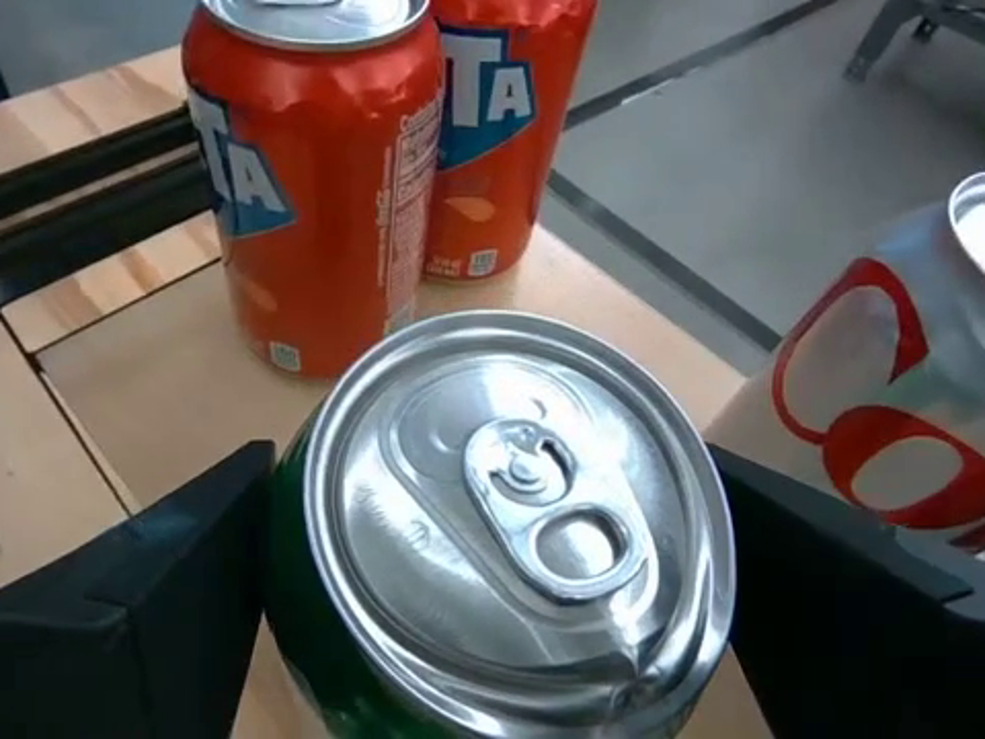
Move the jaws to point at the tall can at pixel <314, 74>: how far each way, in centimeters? left 3.7 cm, then up 6.4 cm
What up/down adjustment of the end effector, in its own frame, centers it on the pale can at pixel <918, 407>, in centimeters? up 0.4 cm
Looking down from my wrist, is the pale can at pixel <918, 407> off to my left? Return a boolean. false
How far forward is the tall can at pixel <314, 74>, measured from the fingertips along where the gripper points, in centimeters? 6.2 cm
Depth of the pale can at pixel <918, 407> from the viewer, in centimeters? 12.5 cm
